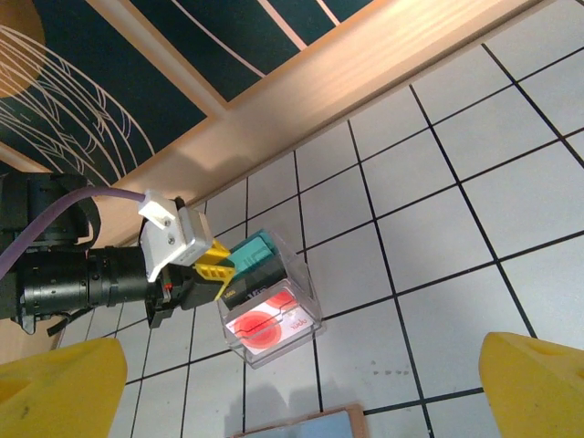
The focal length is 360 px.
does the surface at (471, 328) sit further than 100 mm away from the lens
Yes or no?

yes

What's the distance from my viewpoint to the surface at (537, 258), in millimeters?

308 mm

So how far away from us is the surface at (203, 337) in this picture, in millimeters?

501 mm

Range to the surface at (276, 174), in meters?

0.59 m

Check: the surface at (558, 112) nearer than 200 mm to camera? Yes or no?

no

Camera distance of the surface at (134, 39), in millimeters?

486 mm

